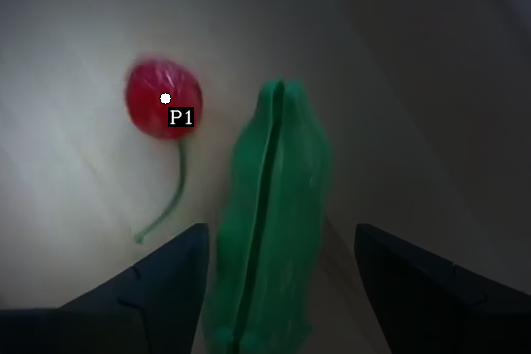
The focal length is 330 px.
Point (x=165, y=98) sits 60 millimetres from the gripper's fingertips.
